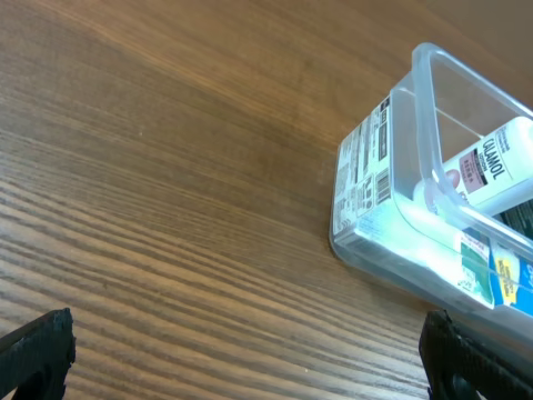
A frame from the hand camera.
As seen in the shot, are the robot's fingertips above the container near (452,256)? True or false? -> False
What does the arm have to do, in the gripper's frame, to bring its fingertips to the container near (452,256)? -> 13.7 centimetres to the right, 6.8 centimetres down, 13.0 centimetres forward
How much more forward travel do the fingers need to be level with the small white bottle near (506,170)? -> 14.6 centimetres
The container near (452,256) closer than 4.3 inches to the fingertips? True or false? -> False
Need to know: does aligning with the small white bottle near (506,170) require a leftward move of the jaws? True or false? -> False
